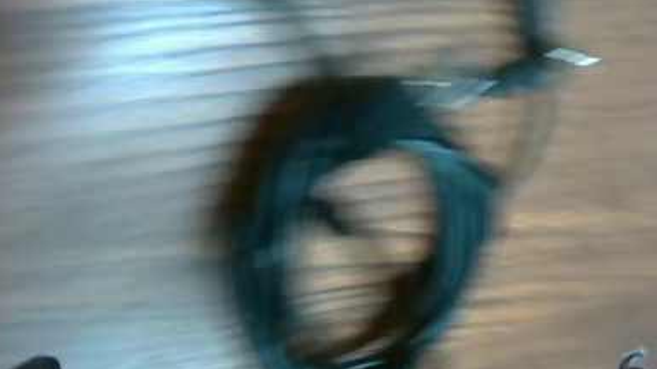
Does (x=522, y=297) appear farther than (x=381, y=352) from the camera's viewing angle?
Yes

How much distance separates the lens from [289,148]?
0.576 feet

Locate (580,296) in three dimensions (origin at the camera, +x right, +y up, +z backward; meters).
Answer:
(0.121, -0.053, -0.262)

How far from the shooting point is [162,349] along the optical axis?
0.583 ft

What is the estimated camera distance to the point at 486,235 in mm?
212

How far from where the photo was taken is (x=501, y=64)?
0.684 ft

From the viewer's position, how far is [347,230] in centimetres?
19.7

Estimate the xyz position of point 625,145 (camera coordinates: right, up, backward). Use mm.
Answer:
(136, 18, -250)

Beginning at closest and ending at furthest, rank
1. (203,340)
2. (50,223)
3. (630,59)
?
1. (50,223)
2. (203,340)
3. (630,59)

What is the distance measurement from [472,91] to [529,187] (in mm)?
53

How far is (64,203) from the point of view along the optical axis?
0.16 meters

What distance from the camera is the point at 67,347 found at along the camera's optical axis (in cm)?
16.5

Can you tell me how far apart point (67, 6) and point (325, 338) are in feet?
0.44

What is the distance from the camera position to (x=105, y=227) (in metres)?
0.16

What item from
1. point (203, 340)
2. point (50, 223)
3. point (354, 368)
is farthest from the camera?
point (354, 368)

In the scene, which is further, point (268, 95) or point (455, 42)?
point (455, 42)

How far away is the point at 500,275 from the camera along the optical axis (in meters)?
0.23

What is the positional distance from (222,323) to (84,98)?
8.2 cm

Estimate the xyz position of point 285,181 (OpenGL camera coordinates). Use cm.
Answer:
(-1.3, 0.1, -17.0)

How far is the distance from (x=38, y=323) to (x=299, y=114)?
0.10 metres

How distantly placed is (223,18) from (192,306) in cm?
8.9

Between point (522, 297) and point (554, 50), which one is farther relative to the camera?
point (522, 297)
